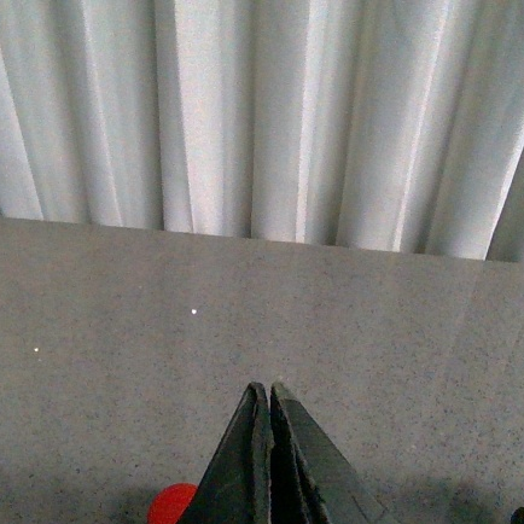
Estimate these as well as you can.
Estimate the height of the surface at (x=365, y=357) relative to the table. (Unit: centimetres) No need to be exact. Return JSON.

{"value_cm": 0}

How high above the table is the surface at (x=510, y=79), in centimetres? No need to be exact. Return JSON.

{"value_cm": 24}

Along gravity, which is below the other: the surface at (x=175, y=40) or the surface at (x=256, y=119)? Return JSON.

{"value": "surface at (x=256, y=119)"}

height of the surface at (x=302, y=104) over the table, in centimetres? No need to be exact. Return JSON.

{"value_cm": 20}

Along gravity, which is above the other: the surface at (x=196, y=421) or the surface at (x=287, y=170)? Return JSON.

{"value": "surface at (x=287, y=170)"}

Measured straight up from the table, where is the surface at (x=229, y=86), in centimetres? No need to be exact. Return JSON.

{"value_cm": 22}

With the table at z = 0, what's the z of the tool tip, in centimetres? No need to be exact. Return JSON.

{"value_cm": 24}

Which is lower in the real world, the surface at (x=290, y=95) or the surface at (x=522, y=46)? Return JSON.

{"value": "surface at (x=290, y=95)"}

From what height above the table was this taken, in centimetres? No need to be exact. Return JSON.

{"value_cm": 31}

